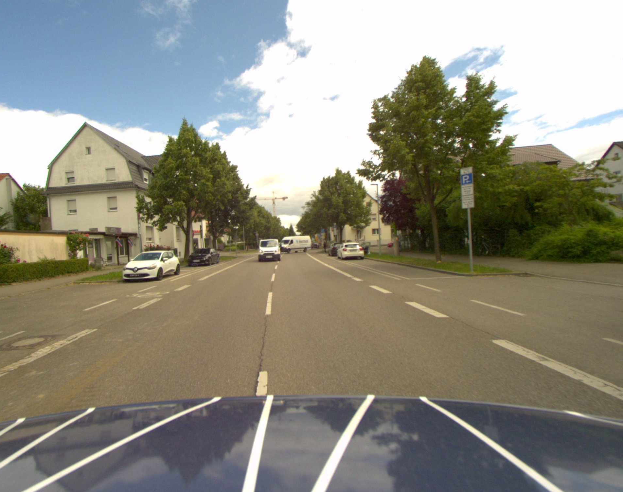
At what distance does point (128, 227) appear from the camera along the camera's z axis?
26.9 m

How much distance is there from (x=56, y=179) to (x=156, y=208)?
13.8 m

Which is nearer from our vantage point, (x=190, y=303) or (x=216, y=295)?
(x=190, y=303)

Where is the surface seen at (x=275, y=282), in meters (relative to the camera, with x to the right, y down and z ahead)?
(-1.61, 1.56, 12.44)

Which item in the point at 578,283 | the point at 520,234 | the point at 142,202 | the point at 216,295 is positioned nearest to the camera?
the point at 216,295

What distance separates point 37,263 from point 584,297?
74.0ft

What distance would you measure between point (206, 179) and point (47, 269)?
12754 millimetres

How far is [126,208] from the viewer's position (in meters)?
26.8

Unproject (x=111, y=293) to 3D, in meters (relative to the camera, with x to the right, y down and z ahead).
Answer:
(-7.73, 1.84, 10.49)

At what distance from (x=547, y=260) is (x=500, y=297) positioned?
8.65m

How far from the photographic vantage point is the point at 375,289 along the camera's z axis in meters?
10.5

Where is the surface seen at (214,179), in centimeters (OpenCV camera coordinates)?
(-931, -624, 2705)

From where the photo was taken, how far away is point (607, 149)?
41164 mm

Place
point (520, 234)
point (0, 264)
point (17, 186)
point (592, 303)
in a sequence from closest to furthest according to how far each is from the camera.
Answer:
point (592, 303), point (0, 264), point (520, 234), point (17, 186)

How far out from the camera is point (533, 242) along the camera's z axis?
17045 mm

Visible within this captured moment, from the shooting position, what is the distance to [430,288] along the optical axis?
10298mm

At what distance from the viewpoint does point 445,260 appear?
19.3m

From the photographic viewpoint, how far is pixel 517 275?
1224 centimetres

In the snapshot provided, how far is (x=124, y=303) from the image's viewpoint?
339 inches

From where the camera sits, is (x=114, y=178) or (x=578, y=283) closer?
(x=578, y=283)

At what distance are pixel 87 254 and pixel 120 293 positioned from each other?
14.2 metres

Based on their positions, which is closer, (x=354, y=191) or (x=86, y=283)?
(x=86, y=283)

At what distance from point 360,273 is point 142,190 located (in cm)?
2392
